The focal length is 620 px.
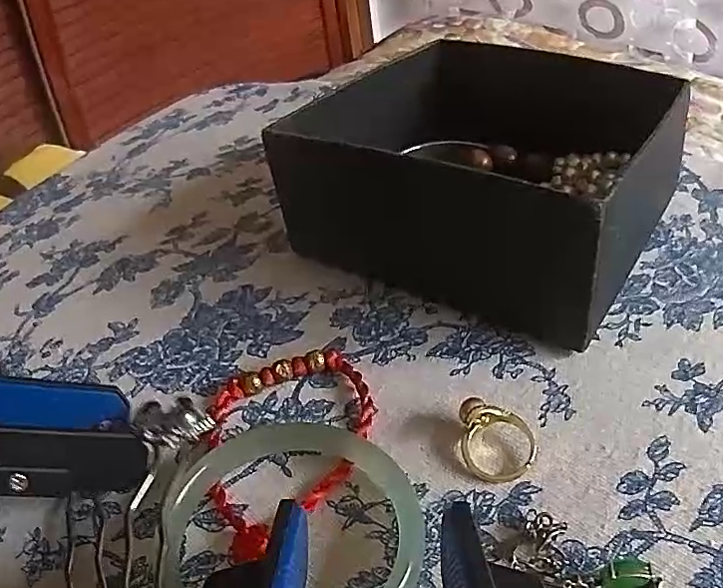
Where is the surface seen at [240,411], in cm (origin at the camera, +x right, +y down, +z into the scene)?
(-3.9, 3.7, 19.2)

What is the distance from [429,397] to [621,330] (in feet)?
0.234

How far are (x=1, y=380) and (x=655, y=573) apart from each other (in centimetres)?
19.2

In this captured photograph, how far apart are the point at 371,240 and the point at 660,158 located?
111mm

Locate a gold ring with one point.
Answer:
(498, 446)

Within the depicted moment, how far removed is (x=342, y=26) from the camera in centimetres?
138.8

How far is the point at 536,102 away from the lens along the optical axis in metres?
0.276

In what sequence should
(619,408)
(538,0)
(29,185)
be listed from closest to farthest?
(619,408) < (29,185) < (538,0)

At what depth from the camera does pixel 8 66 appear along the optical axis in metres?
0.783

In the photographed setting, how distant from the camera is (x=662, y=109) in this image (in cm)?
23.6

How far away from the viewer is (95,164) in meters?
0.389

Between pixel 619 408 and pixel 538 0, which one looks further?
pixel 538 0

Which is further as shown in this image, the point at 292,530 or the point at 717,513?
the point at 717,513

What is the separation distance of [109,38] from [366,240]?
891mm

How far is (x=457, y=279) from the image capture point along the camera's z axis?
0.203 meters

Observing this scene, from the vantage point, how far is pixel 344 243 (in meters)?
0.231

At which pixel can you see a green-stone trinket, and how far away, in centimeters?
[623,584], 12.0 centimeters

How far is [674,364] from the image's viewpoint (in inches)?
7.11

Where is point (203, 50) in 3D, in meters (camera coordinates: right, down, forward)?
(-0.295, -0.466, 1.076)
